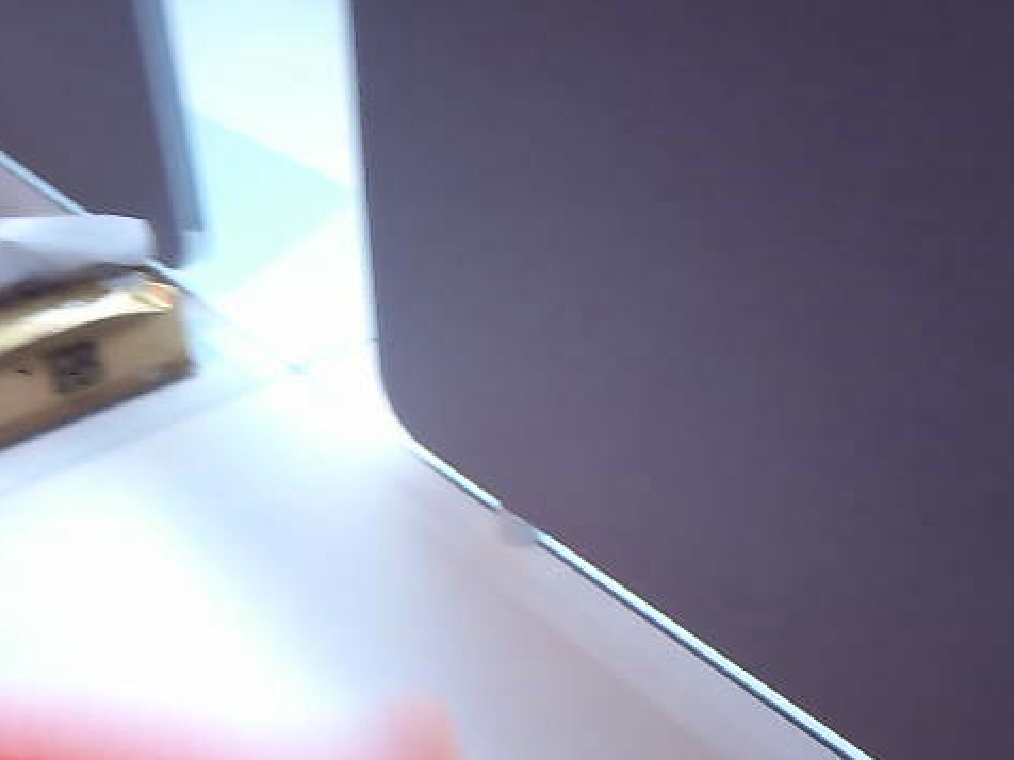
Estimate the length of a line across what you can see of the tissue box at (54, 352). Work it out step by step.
Physical size ≈ 6.8 cm
Edges: (31, 292), (78, 413)
Apparent size = sqrt((78 - 31)^2 + (413 - 292)^2) = 130 px
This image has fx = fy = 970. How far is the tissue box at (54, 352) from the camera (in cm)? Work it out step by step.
Depth = focal length * physical size / apparent size = 970 * 6.8 / 130 = 50.7 cm
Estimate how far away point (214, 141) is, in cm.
89.5
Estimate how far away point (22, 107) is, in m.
0.707
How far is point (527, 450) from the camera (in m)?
0.426
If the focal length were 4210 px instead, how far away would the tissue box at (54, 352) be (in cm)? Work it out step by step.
Depth = focal length * physical size / apparent size = 4210 * 6.8 / 130 = 220.2 cm
